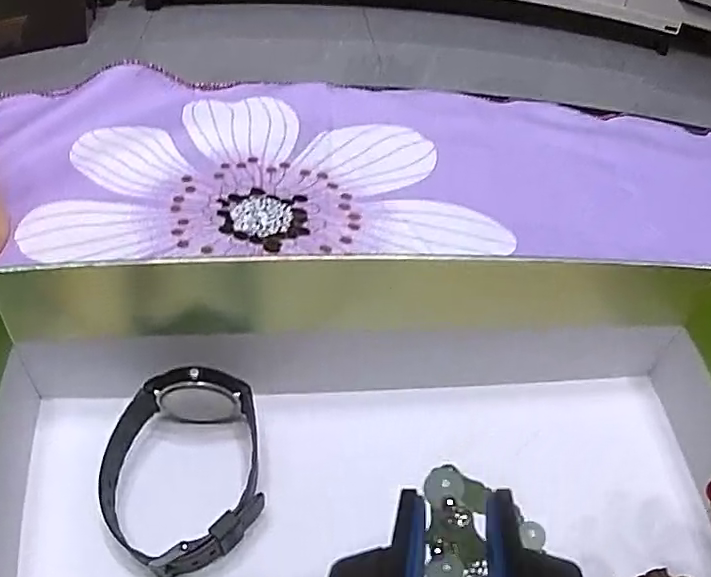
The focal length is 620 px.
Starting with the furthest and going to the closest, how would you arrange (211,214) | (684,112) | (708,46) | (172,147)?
(708,46) > (684,112) > (172,147) > (211,214)

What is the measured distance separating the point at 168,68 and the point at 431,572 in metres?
1.423

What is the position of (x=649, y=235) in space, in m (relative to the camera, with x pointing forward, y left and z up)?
(0.345, -0.178, 0.036)

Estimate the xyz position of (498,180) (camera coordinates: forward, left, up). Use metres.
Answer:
(0.362, -0.085, 0.066)

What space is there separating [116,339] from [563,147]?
0.321 m

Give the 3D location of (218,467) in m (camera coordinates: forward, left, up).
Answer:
(0.214, 0.051, -0.064)

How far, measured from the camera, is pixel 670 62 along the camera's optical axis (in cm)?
179.6

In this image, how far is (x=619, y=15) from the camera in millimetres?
1706

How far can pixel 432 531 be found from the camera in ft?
0.393

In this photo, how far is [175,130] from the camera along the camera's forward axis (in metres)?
0.363

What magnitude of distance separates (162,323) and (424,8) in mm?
1732

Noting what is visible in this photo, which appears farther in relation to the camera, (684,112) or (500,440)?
(684,112)

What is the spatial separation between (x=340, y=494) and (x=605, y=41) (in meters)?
1.986

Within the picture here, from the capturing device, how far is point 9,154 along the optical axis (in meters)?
0.338

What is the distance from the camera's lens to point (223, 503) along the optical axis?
0.205 m

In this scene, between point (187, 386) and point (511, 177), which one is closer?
point (187, 386)

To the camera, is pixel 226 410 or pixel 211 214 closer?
pixel 226 410

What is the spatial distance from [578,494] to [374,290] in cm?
11.3

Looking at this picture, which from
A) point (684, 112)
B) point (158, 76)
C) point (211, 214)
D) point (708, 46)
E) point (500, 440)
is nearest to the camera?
point (500, 440)

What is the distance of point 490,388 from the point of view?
248 mm

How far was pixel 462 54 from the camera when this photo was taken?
153.0 centimetres

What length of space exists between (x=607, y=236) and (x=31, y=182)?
339 mm

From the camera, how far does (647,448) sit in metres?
0.234
